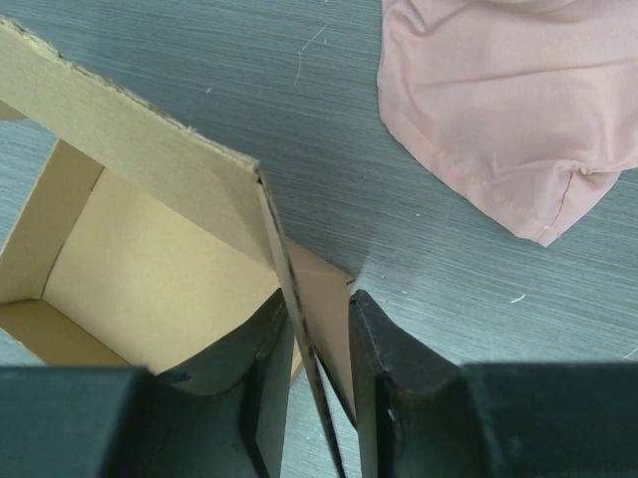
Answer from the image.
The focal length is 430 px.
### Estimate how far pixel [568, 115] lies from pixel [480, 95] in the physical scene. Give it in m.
0.064

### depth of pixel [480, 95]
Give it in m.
0.328

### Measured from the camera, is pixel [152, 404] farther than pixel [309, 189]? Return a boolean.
false

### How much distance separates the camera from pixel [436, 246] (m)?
0.348

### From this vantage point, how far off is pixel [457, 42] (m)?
0.331

